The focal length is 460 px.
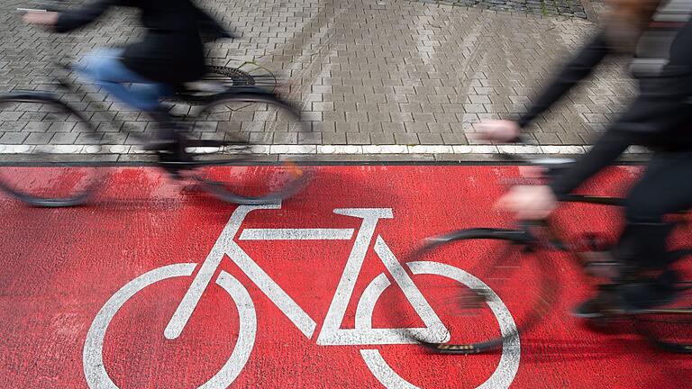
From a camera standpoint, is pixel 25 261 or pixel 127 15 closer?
pixel 25 261

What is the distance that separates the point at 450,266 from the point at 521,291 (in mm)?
543

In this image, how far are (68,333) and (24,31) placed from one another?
6.26 metres

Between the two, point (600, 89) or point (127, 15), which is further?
point (127, 15)

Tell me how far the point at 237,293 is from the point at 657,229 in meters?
2.72

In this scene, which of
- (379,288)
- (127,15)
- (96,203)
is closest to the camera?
(379,288)

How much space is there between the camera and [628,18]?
202 cm

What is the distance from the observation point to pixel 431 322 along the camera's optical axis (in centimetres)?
322

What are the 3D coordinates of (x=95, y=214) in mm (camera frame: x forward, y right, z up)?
(4039, -2218, -180)

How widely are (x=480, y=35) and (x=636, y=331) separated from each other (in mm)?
5636

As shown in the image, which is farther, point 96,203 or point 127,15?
point 127,15

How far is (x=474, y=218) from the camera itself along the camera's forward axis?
414 centimetres

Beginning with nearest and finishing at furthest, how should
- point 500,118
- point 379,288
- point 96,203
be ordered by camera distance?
point 379,288, point 96,203, point 500,118

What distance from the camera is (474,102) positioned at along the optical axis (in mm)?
5797

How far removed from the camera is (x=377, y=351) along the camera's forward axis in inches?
121

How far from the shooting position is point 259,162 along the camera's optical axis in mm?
4641

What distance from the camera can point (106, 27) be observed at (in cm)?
737

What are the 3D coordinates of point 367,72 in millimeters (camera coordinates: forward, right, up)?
(6383, 297, 1711)

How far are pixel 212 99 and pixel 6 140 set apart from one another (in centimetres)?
278

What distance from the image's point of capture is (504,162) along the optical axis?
4.76 m

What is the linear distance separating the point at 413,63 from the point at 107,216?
4.57m

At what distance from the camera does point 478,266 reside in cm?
309

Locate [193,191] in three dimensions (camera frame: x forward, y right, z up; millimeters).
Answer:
(4324, -1450, 30)
